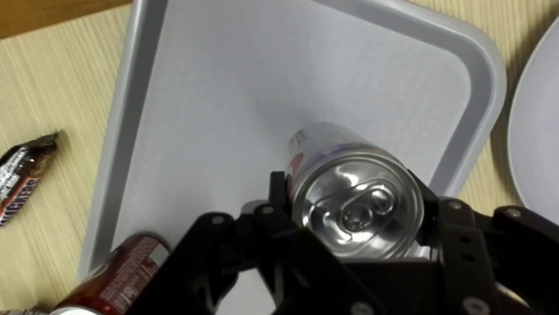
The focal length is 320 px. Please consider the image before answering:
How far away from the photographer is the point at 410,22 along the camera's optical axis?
249mm

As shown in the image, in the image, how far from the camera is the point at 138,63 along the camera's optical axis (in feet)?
0.875

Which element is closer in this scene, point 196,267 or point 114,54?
point 196,267

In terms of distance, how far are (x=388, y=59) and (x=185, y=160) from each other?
0.200 m

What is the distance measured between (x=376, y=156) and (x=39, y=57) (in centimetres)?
30.7

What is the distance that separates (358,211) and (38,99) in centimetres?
30.8

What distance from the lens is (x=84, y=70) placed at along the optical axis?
0.931ft

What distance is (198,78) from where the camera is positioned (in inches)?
10.95

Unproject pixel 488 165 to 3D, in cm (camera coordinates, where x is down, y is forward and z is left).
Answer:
(1.1, 28.6, -18.4)

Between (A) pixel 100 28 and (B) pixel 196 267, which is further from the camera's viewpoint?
(A) pixel 100 28

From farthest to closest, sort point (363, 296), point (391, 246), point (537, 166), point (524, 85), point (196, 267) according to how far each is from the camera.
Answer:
point (537, 166) > point (524, 85) > point (391, 246) > point (196, 267) > point (363, 296)

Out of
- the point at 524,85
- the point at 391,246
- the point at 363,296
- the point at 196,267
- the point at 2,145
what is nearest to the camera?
the point at 363,296

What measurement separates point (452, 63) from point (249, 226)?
0.769ft

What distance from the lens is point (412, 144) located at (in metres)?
0.281

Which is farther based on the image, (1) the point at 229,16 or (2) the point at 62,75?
(2) the point at 62,75

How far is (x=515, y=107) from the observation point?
0.853 feet

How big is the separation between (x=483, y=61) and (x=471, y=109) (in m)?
0.039

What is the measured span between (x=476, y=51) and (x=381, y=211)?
187mm

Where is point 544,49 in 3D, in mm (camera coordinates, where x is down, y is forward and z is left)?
(-82, 251, -206)

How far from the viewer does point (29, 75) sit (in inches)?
11.31

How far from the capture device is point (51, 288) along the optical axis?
0.341 metres

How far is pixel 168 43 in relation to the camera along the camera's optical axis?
0.273m

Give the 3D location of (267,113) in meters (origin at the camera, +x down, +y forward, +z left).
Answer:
(-0.036, 0.282, 0.014)
